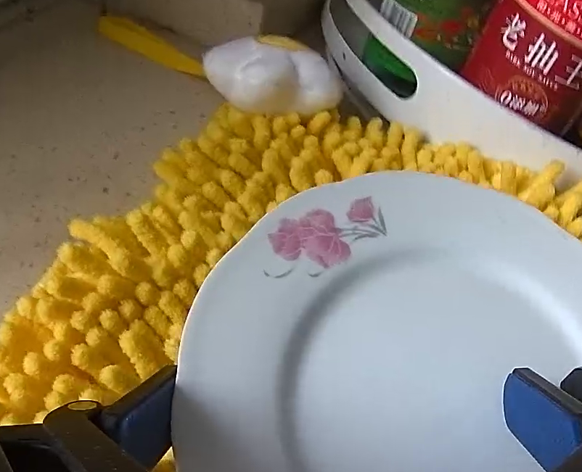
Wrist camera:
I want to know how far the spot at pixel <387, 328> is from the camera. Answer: The depth is 157 mm.
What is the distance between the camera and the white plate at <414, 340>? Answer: 157 mm from the camera.
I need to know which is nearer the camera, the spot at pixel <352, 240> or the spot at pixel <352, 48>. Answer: The spot at pixel <352, 240> is closer to the camera.
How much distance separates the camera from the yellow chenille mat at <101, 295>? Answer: Maybe 163 mm.
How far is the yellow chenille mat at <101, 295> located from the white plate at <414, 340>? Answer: Straight line: 97 mm.
